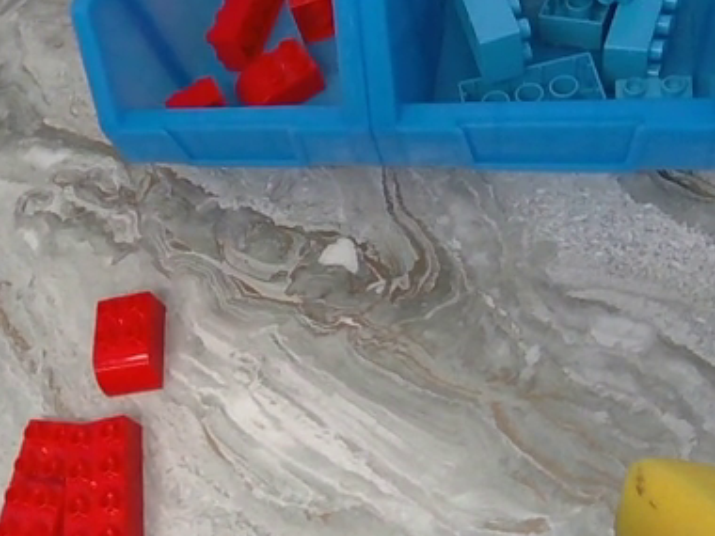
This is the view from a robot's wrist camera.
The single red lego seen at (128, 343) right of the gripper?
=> No.
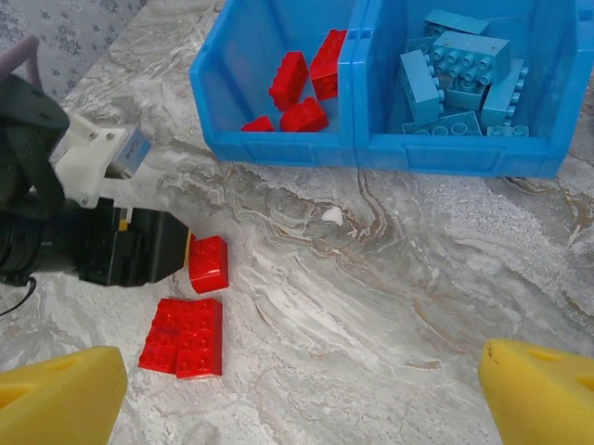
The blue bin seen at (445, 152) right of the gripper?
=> Yes.
